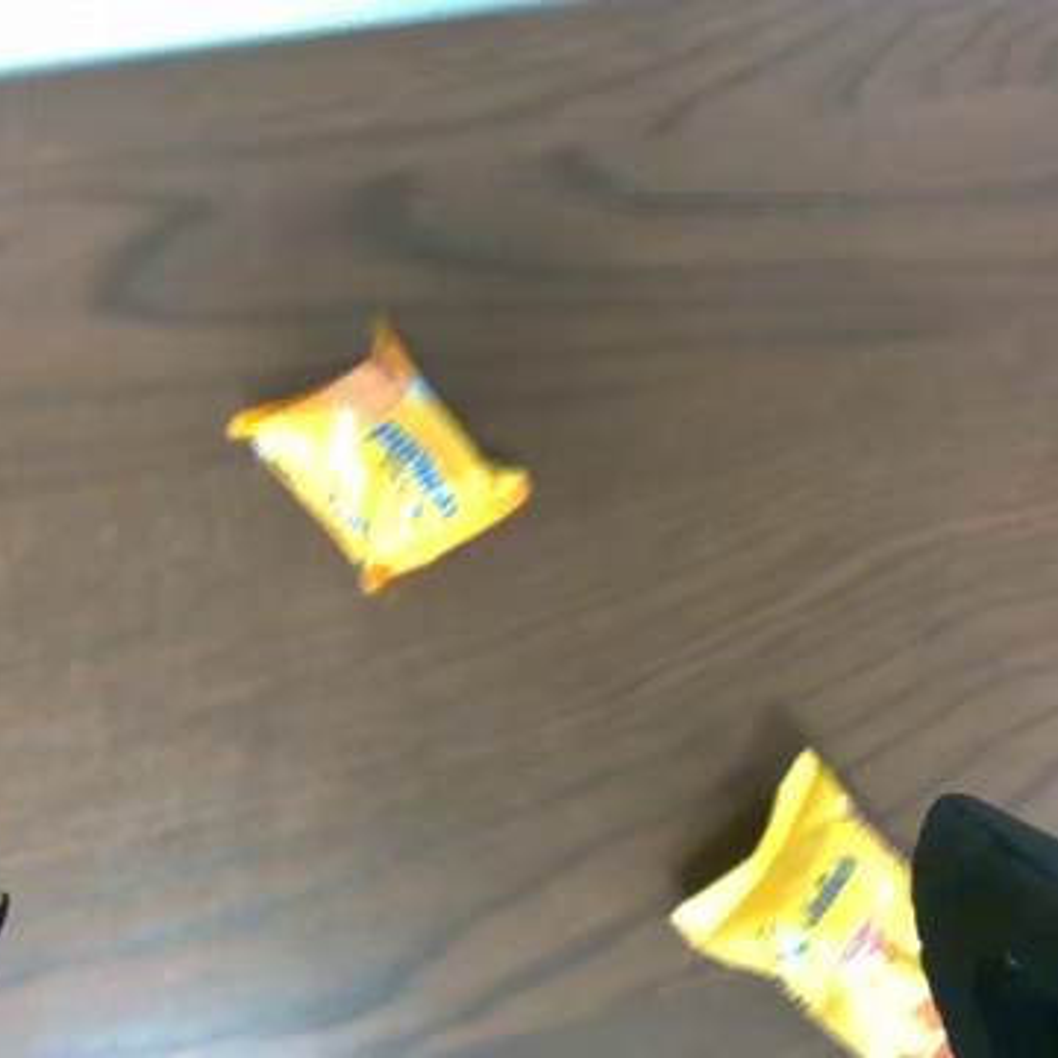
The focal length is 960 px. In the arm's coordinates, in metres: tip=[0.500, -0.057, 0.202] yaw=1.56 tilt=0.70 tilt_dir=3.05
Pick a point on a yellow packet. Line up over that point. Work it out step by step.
Yellow packet: pixel (383, 483)
Going straight down, the gripper lands at: (396, 816)
Offset right in the picture: about -0.007 m
Offset up in the picture: about 0.098 m
Picture right, in the arm's axes = (cos(yaw), sin(yaw)) = (cos(1.56), sin(1.56)) = (0.011, 1.000)
Picture up, in the arm's axes = (-sin(yaw), cos(yaw)) = (-1.000, 0.011)
Move = offset right * picture right + offset up * picture up = -0.007 * (0.011, 1.000) + 0.098 * (-1.000, 0.011) = (-0.098, -0.006) m
Target = tip + move = (0.500, -0.057) + (-0.098, -0.006) = (0.402, -0.063) m
Length of the move = sqrt((-0.098)^2 + (-0.006)^2) = 0.098 m
Lined up to begin with (within 0.02 m)? 0.098 >= 0.02, so no
